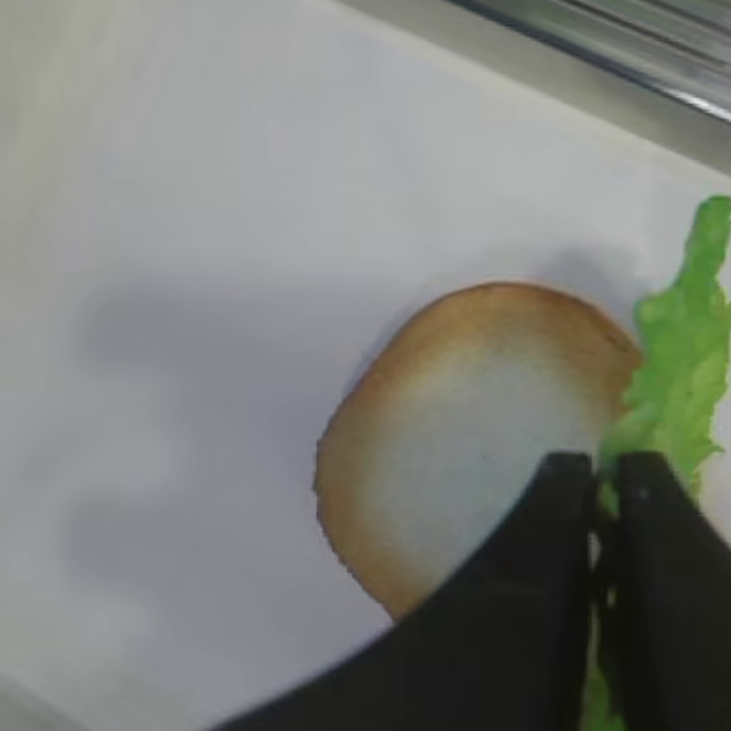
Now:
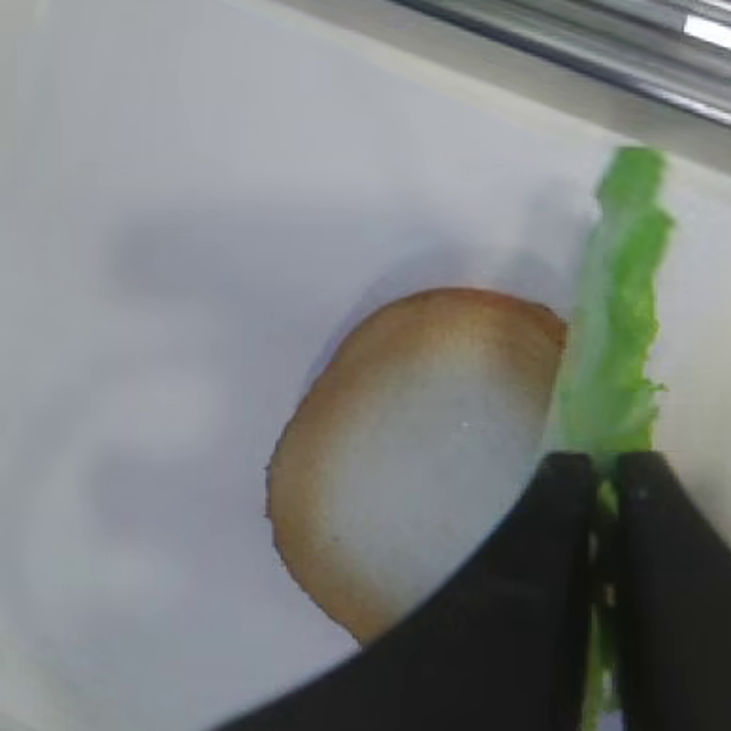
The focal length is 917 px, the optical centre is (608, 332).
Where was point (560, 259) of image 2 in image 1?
[609, 263]
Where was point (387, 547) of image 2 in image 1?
[428, 524]
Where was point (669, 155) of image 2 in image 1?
[720, 174]
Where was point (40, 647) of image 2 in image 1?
[64, 614]
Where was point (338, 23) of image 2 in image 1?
[416, 34]
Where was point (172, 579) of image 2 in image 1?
[206, 551]
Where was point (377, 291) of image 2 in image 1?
[432, 284]
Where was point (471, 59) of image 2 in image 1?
[539, 75]
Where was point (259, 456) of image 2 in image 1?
[303, 436]
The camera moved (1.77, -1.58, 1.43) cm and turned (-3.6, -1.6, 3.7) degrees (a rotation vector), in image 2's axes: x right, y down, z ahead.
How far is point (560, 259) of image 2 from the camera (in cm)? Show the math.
Same point in image 1: (609, 263)
Lens distortion: small
With the camera's turn undone = (609, 263) rotated by (3.6, 1.6, -3.7) degrees = (628, 204)
Parallax in x = 628 - 560 = 68 px
Pixels from centre = 628 - 608 = 20 px
Depth = (focal length * move right - pixels from centre * move ahead) / parallax = (917 * 1.77 - 20 * 1.43) / 68 = (1623.09 - 28.6) / 68 = 1594.49 / 68 = 23.4 cm
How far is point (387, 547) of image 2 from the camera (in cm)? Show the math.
Same point in image 1: (428, 524)
Lens distortion: small
With the camera's turn undone = (428, 524) rotated by (3.6, 1.6, -3.7) degrees = (467, 474)
Parallax in x = 467 - 387 = 80 px
Pixels from centre = 467 - 608 = -141 px
Depth = (focal length * move right - pixels from centre * move ahead) / parallax = (917 * 1.77 - (-141) * 1.43) / 80 = (1623.09 - (-201.63)) / 80 = 1824.72 / 80 = 22.8 cm
